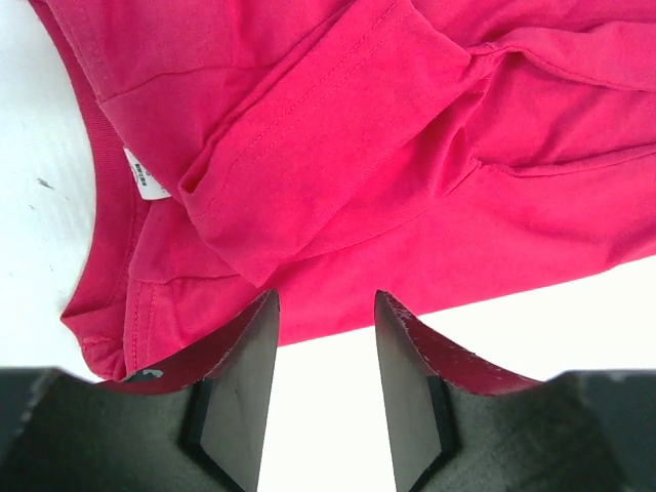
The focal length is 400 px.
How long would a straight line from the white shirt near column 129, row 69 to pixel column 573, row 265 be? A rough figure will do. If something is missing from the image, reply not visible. not visible
Locate the white label and estimate the distance from the camera (mm). If something is missing from the image, reply not visible. column 147, row 176, 196 mm
